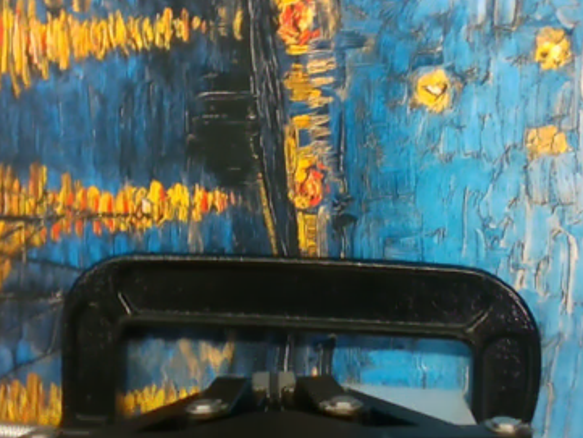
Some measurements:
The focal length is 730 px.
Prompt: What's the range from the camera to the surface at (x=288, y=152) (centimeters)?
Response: Roughly 46 centimeters.

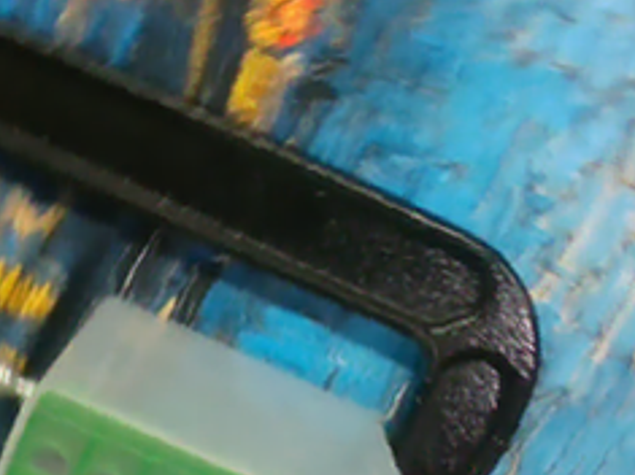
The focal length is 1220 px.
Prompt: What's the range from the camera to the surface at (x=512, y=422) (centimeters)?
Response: Roughly 48 centimeters.

